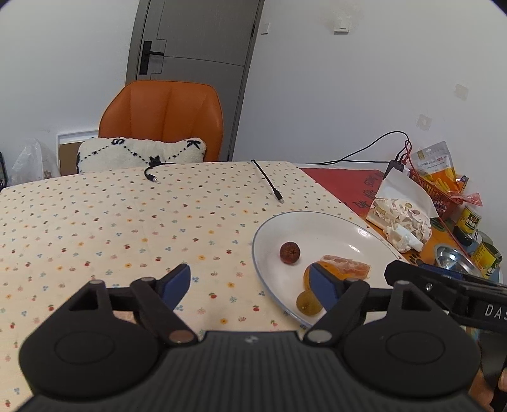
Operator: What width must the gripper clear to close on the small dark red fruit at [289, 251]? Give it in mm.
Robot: 25 mm
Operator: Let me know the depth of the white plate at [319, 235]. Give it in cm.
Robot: 33.2 cm
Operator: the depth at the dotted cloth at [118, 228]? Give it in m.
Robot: 0.285 m
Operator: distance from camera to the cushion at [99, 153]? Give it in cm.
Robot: 65.3 cm
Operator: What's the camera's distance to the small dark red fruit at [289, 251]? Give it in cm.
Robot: 27.9 cm
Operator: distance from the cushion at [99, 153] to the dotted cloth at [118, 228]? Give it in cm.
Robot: 53.8 cm
